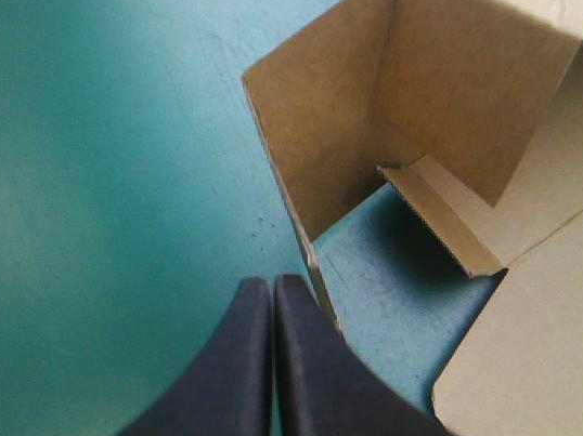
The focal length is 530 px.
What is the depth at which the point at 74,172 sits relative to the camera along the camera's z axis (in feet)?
1.427

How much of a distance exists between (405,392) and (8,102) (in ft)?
1.319

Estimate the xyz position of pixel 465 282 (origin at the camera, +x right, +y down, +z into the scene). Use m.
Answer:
(0.120, 0.044, 0.385)

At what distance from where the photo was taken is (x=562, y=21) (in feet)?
0.589

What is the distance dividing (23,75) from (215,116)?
18.6 cm

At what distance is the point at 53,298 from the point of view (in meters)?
0.405

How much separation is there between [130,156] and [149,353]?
15.8 cm

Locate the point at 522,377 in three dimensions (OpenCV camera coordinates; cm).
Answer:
(14.8, 10.2, 36.5)

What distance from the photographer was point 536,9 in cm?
18.4

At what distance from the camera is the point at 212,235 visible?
0.409 m

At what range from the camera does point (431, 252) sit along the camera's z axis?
39.2cm

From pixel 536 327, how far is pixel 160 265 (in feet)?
0.870

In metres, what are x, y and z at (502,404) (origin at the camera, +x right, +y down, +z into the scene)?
(0.133, 0.117, 0.361)

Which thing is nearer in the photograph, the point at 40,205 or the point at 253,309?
the point at 253,309

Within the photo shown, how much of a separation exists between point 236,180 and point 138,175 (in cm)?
8.2

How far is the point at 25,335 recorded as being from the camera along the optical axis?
15.69 inches

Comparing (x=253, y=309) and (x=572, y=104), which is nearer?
(x=253, y=309)

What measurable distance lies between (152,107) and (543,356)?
0.345 meters

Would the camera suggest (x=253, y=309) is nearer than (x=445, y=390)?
Yes

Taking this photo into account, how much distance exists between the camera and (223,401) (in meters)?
0.073

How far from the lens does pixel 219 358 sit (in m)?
0.085
